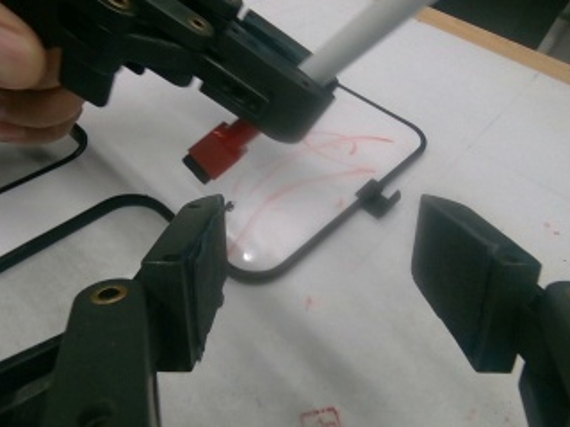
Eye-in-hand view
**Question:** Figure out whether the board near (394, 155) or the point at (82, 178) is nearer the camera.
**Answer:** the point at (82, 178)

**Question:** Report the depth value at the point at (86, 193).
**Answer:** 18.8 centimeters

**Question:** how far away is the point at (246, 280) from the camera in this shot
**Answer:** 16.9 centimeters

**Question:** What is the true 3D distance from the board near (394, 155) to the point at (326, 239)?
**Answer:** 7.8 centimeters

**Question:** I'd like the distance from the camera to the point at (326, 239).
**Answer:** 18.8 centimeters

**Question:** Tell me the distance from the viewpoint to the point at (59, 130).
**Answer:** 16.4 centimeters

